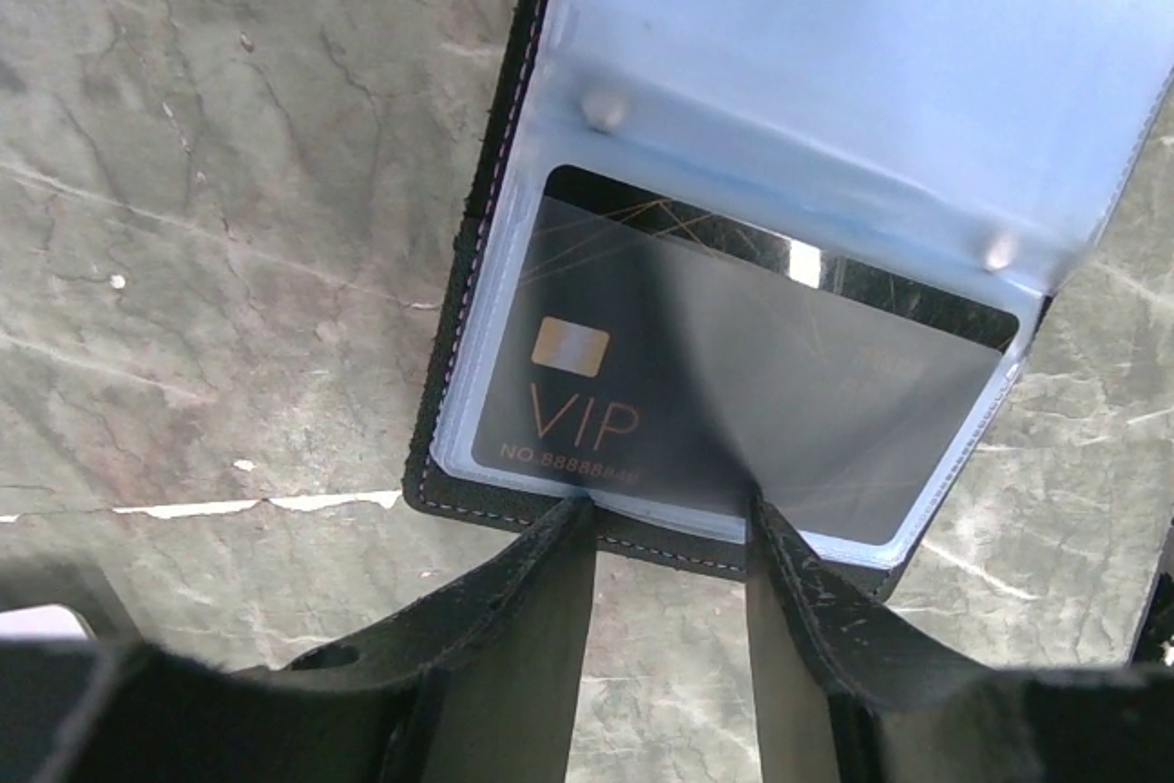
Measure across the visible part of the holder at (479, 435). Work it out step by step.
Physical span: about 9.9 cm
Edge pixels: (484, 155), (1050, 297)
Span in the image = sqrt((1050 - 484)^2 + (297 - 155)^2) = 584 px
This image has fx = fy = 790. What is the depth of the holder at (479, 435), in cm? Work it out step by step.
Depth = focal length * physical span / span in the image = 790 * 9.9 / 584 = 13.4 cm
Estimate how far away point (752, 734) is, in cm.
19.1
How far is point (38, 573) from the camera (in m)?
0.146
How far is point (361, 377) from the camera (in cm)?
13.8
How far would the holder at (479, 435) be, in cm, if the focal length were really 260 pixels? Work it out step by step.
Depth = focal length * physical span / span in the image = 260 * 9.9 / 584 = 4.4 cm
